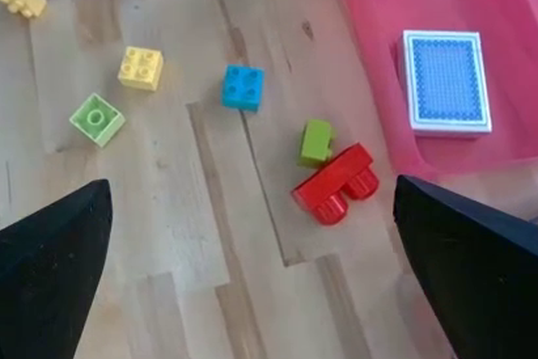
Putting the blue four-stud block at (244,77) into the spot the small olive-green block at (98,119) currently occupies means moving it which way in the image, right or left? Left.
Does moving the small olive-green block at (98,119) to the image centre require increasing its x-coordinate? Yes.
